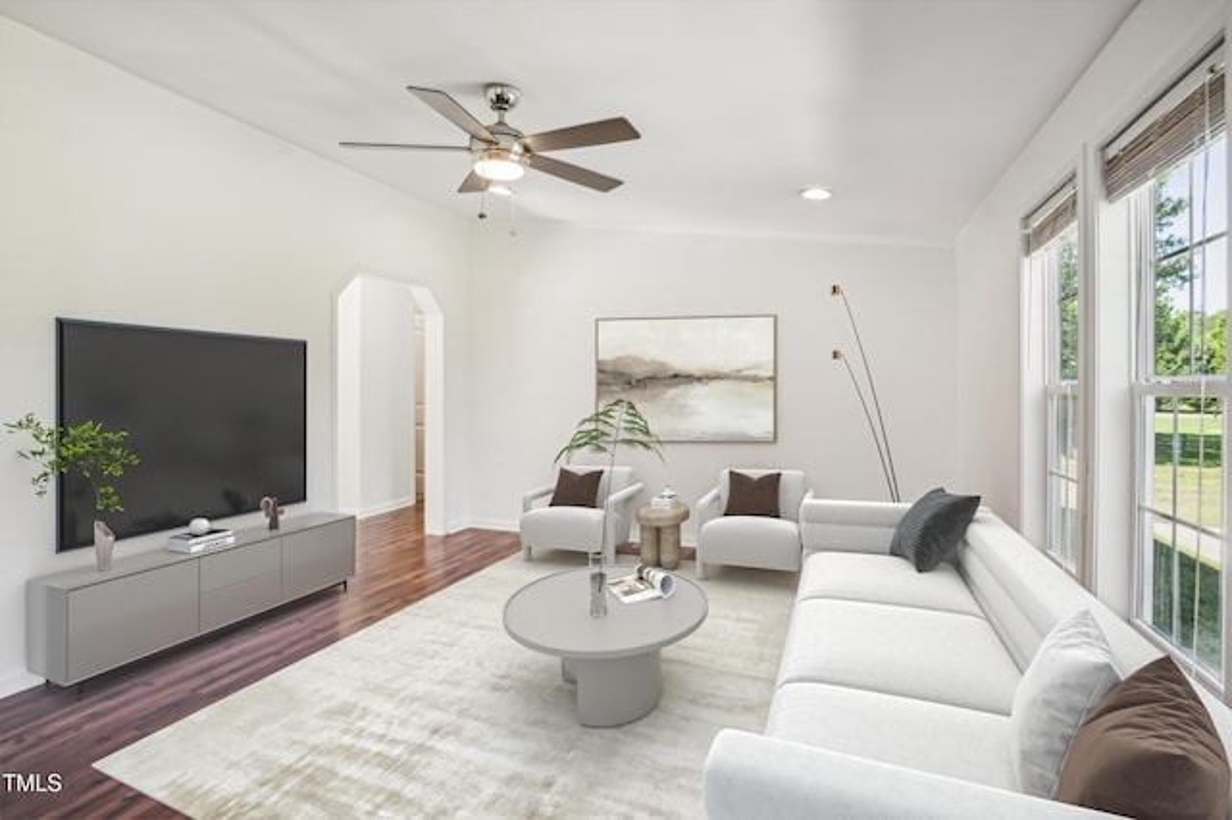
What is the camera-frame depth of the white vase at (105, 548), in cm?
301.2
